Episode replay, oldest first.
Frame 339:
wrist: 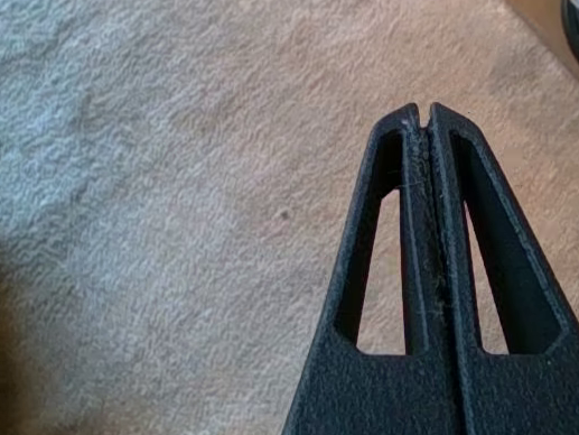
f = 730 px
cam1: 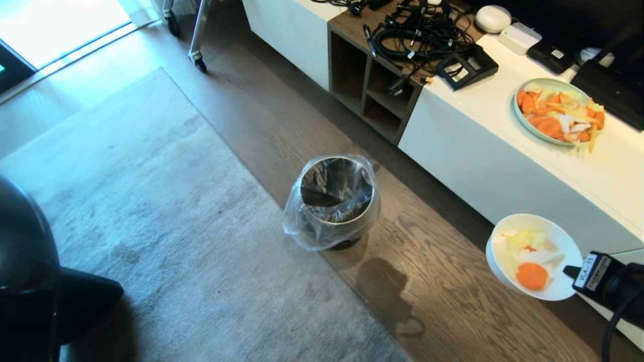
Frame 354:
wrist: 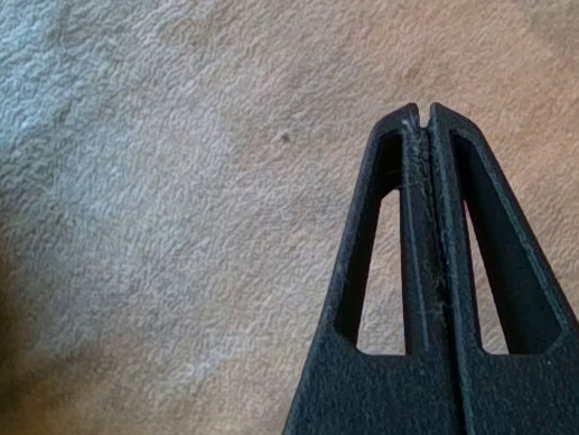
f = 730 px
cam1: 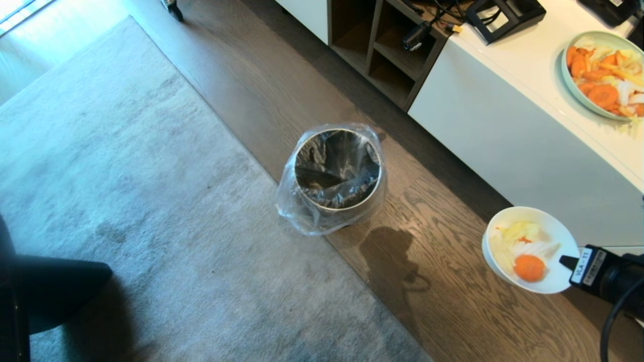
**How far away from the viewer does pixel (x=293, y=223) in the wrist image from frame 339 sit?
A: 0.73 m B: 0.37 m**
A: 0.73 m

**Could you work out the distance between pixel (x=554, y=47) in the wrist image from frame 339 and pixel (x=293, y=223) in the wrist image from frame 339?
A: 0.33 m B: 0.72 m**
A: 0.33 m

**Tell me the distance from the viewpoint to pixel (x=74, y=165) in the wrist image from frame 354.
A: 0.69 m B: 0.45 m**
A: 0.69 m

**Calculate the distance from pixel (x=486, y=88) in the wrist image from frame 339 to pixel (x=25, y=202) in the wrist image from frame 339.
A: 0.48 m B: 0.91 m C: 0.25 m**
A: 0.48 m

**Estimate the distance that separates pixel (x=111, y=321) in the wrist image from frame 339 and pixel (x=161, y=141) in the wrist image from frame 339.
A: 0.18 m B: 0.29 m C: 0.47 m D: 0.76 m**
A: 0.18 m

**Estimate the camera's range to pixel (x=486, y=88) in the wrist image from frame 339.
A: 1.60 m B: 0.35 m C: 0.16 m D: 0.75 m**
D: 0.75 m

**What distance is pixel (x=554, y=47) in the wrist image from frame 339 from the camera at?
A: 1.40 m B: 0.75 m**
B: 0.75 m

